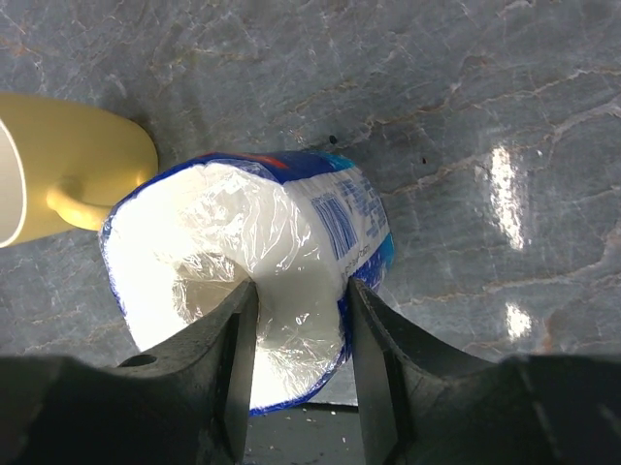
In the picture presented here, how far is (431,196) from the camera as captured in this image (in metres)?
0.214

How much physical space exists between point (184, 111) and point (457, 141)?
0.576 ft

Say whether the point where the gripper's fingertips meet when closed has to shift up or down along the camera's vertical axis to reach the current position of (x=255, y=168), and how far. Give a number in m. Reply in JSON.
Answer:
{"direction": "up", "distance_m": 0.043}

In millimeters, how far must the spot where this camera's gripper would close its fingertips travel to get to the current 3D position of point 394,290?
103

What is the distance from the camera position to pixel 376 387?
3.33 inches

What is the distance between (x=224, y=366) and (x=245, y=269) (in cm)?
5.5

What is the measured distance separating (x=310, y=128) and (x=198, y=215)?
115 mm

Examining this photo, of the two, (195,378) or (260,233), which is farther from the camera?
(260,233)

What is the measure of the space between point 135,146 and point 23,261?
207mm

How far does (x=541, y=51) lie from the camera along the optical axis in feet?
0.590

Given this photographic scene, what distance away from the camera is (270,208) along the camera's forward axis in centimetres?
12.8

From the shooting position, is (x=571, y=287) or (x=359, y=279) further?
(x=571, y=287)

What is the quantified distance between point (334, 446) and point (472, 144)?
0.229 meters

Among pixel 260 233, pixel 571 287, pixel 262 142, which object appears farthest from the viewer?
pixel 262 142

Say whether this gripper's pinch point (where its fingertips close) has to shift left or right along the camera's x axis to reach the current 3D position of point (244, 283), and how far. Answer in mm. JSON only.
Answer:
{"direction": "left", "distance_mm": 21}

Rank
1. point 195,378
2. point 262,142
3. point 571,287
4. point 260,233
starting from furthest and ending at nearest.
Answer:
point 262,142 > point 571,287 > point 260,233 > point 195,378

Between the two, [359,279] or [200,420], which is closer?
[200,420]

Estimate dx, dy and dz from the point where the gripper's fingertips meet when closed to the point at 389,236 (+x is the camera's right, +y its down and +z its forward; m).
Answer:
(0.047, -0.019, 0.063)

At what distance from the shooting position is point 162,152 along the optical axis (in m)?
0.271

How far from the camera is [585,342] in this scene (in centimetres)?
20.4

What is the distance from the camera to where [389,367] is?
0.237 ft

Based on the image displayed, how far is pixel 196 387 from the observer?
61mm

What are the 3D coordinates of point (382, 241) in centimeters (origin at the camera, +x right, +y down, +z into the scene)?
(3.7, 0.4, 19.1)

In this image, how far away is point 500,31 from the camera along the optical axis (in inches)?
7.23

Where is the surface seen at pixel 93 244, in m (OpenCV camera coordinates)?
(-0.182, 0.009, 0.318)

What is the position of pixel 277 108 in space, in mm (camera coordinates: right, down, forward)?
(-19, -77, 233)

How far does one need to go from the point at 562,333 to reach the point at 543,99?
126 millimetres
